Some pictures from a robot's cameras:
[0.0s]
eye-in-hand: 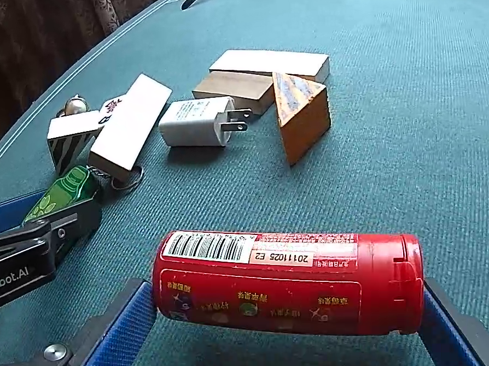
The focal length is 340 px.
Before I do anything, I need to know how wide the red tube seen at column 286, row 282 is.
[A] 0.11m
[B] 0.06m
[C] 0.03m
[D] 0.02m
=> C
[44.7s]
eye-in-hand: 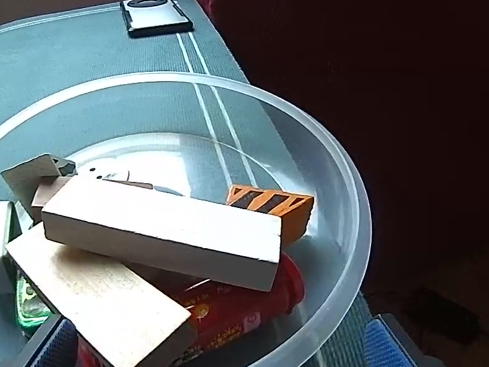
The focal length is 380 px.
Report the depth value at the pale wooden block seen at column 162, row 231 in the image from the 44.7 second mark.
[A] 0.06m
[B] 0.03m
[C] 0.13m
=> C
